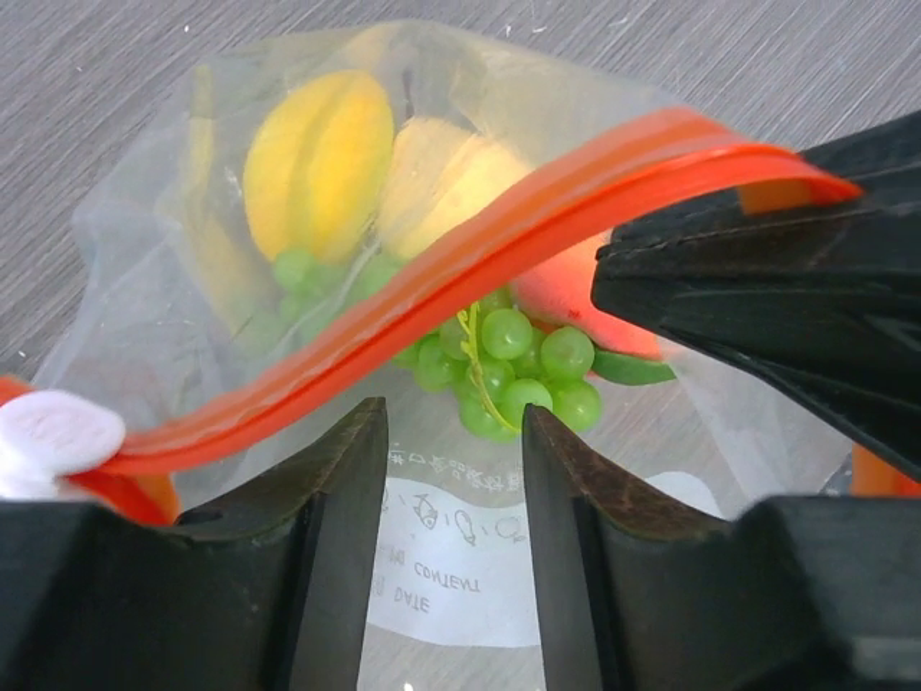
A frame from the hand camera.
### Is the orange-red peach at pixel (x=576, y=295) located at the right of the gripper, in this picture?
Yes

### With 30 millimeters more along my pointing direction, would I still be short of the orange-red peach at pixel (x=576, y=295)?
Yes

